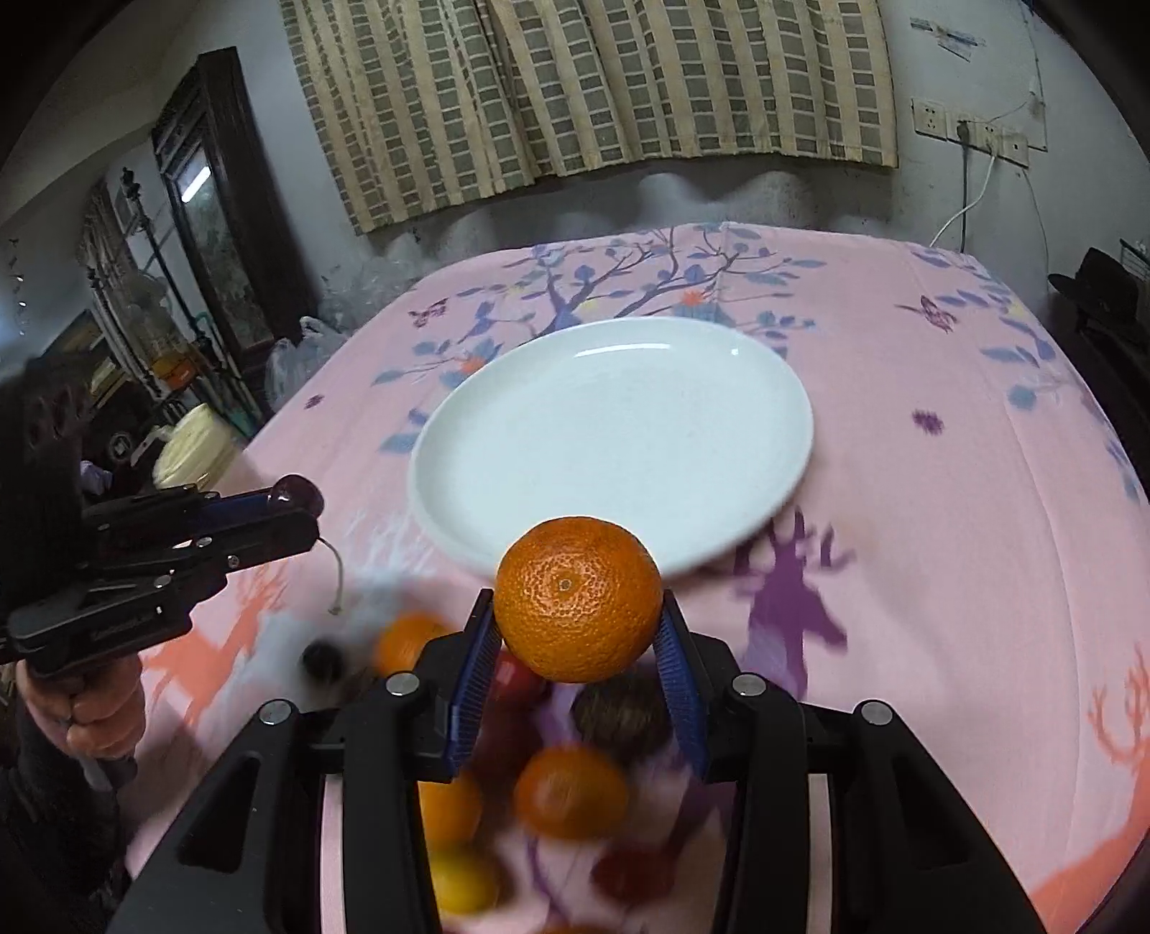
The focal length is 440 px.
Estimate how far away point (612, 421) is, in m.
0.31
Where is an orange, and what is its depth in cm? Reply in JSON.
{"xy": [579, 597], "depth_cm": 10.1}
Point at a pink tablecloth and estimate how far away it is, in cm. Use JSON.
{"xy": [957, 547], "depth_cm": 17.2}
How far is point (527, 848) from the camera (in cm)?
14.1
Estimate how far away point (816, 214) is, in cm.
76.1
